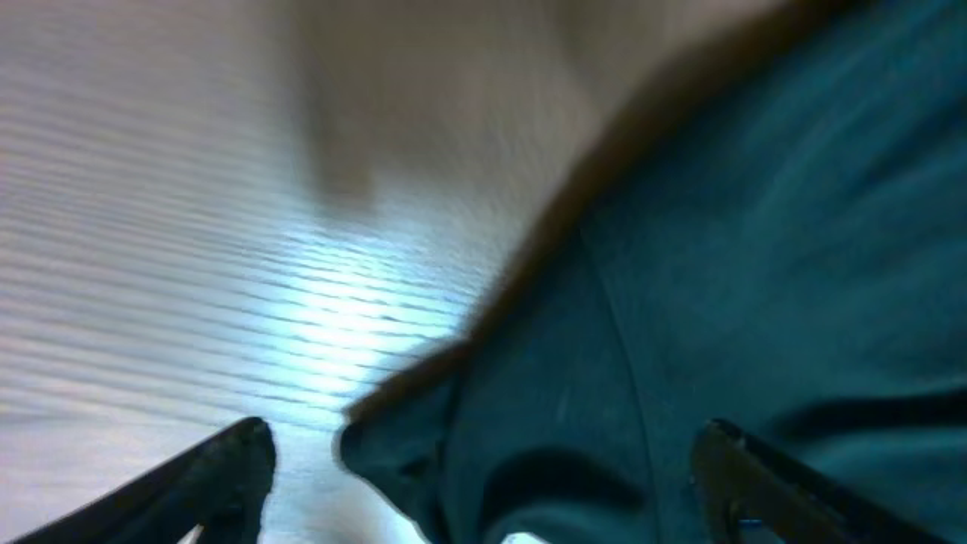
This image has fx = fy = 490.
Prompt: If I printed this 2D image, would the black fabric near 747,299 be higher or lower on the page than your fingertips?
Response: higher

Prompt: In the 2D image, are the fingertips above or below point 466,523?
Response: above

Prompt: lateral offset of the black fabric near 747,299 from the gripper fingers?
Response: right by 9.9 centimetres

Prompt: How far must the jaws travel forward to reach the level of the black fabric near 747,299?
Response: about 9.1 centimetres

